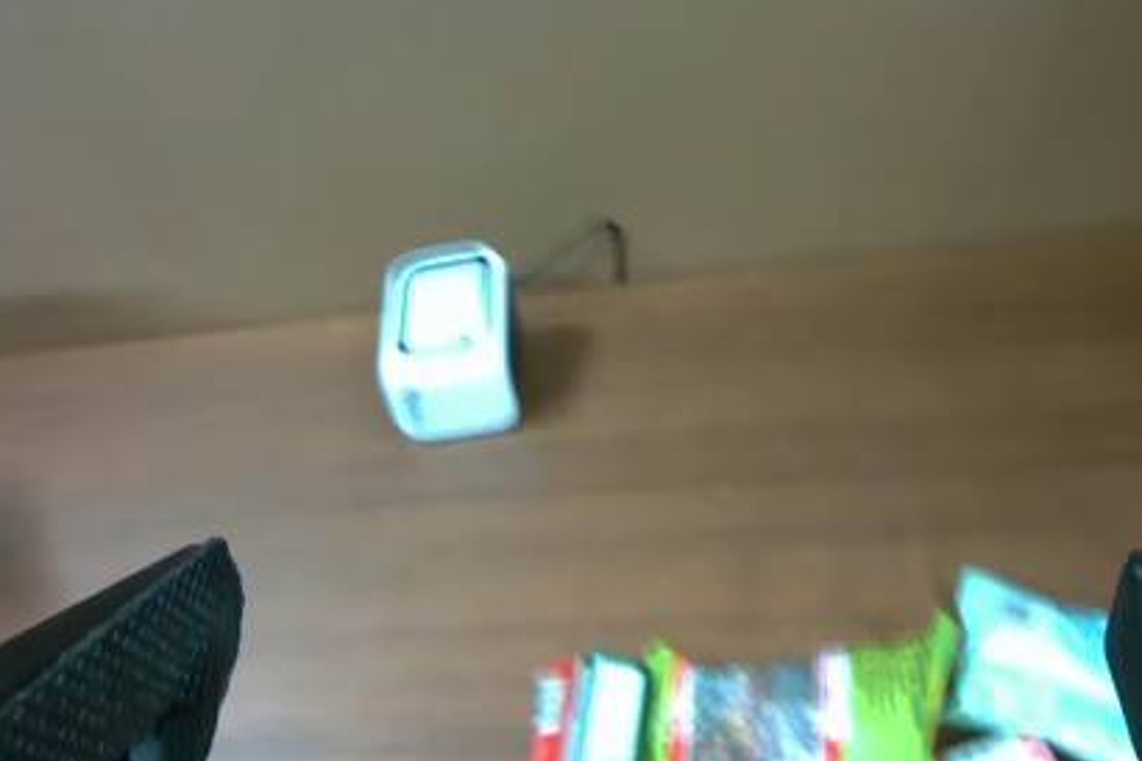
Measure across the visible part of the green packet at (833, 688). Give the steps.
Actual size ≈ 14.0 cm
Edge pixels: (653, 688), (945, 688)
Size in pixels = 945 − 653 = 292 px
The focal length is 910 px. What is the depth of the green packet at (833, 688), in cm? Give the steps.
Distance from the camera = focal length × actual size / size in pixels = 910 × 14.0 / 292 = 43.6 cm
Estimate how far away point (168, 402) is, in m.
0.75
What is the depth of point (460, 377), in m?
0.62
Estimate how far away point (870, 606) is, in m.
0.49
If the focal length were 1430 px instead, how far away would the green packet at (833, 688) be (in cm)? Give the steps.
Distance from the camera = focal length × actual size / size in pixels = 1430 × 14.0 / 292 = 68.6 cm
